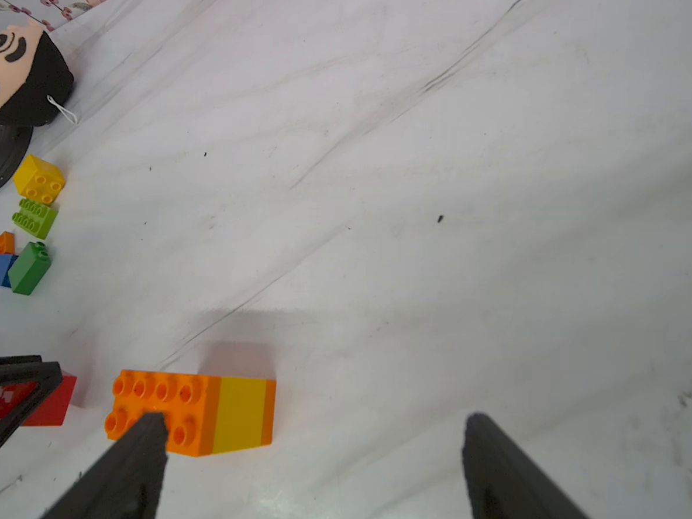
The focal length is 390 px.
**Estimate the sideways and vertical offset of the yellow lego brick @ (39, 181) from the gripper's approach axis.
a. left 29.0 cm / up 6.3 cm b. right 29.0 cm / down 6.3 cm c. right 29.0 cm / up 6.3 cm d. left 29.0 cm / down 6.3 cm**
d

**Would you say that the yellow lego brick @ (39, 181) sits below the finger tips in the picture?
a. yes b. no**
b

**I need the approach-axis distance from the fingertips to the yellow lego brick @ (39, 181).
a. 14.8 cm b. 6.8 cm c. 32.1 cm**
c

